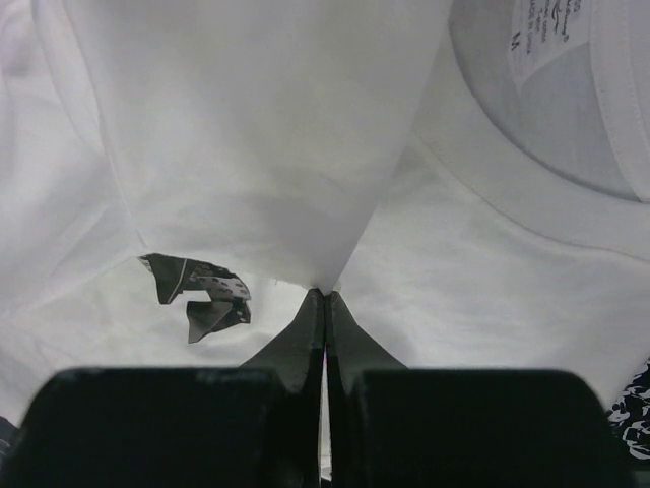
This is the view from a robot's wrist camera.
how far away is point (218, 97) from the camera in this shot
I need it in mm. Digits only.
151
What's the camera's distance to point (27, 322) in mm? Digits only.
307
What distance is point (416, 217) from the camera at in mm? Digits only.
166
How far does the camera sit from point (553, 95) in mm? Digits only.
128
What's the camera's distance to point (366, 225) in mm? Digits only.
175
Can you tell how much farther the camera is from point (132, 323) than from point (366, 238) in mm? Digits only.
92
